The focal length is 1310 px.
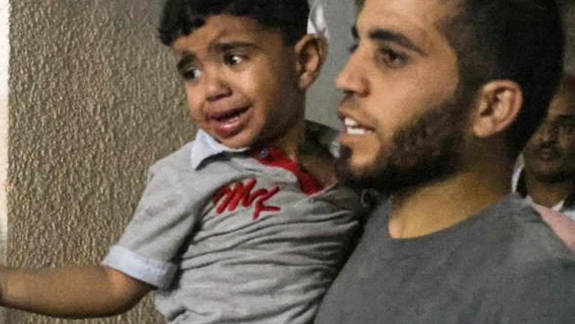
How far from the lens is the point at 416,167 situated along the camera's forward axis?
5.91 ft

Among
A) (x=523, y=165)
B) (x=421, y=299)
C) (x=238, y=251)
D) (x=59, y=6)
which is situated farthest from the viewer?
(x=523, y=165)

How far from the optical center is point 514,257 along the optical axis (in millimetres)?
1635

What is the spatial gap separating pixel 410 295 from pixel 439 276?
5cm

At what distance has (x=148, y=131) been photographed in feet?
12.6

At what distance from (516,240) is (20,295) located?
0.98m

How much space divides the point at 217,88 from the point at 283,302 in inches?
17.2

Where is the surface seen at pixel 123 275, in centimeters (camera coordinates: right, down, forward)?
(-31, 21, 245)

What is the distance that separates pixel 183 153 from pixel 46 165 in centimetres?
85

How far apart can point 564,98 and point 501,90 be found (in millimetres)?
3835

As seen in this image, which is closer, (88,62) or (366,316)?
(366,316)

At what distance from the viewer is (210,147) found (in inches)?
98.4

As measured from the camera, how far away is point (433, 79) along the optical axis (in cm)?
179

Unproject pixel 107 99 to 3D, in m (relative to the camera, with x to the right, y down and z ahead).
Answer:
(-0.50, -0.17, 3.62)

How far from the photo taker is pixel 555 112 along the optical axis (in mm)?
5549

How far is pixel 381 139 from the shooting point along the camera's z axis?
1.81 m

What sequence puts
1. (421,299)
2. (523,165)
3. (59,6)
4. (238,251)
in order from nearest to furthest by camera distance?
1. (421,299)
2. (238,251)
3. (59,6)
4. (523,165)

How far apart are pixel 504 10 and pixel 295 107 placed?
0.83 m

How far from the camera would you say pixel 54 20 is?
336 centimetres

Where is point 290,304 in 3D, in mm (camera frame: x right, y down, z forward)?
(6, 257, 2362)

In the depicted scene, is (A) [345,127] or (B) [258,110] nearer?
(A) [345,127]

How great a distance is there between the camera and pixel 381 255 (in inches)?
73.6
